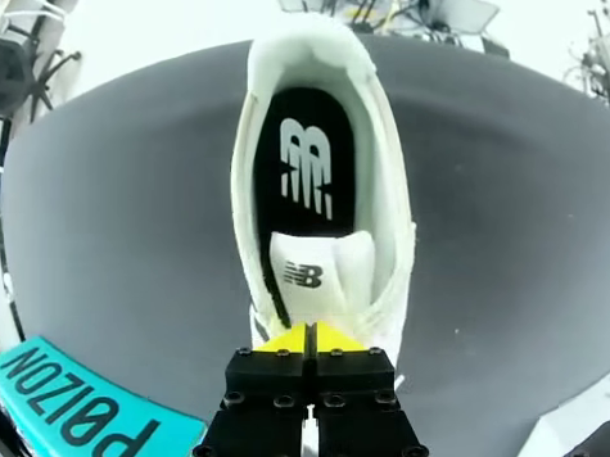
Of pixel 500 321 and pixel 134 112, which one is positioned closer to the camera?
pixel 500 321

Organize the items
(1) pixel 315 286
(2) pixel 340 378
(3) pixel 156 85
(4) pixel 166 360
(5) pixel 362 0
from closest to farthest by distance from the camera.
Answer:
(2) pixel 340 378 → (1) pixel 315 286 → (3) pixel 156 85 → (4) pixel 166 360 → (5) pixel 362 0

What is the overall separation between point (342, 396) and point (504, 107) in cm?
24.2

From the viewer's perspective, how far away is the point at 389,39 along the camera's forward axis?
178 mm

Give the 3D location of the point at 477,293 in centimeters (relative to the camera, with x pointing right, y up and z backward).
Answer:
(14.2, -5.5, -18.9)

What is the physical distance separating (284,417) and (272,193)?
0.116 metres

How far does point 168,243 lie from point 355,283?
0.579 feet

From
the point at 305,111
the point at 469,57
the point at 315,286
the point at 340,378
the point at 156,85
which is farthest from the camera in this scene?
the point at 156,85

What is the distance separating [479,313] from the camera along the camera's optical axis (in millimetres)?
190

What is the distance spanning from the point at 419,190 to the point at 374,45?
12.6 centimetres

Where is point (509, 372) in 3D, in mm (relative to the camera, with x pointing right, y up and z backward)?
(208, -152, -191)

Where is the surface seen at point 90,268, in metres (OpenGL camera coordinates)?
(-0.252, -0.049, -0.242)

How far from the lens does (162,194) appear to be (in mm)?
217

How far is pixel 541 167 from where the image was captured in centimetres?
16.9

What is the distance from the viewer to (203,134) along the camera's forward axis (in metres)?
0.206

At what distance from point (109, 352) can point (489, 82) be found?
1.661 ft

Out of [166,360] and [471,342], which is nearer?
[471,342]

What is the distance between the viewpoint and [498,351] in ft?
0.624

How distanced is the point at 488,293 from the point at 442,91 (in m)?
0.172

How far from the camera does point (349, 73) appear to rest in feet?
0.337

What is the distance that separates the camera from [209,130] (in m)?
0.205

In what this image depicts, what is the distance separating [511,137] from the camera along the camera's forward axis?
17.1 centimetres

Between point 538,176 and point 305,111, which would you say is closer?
point 305,111
